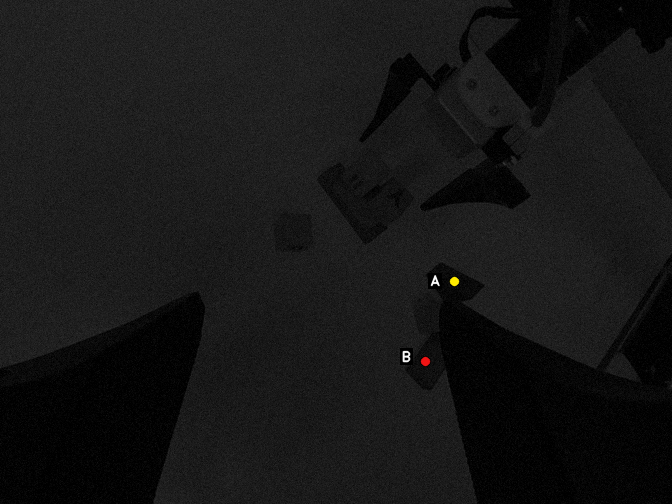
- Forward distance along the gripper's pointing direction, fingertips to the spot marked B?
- 10.8 centimetres
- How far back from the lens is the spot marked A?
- 46.1 centimetres
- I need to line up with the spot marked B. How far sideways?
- right: 10.0 centimetres
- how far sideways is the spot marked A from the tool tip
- right: 13.8 centimetres
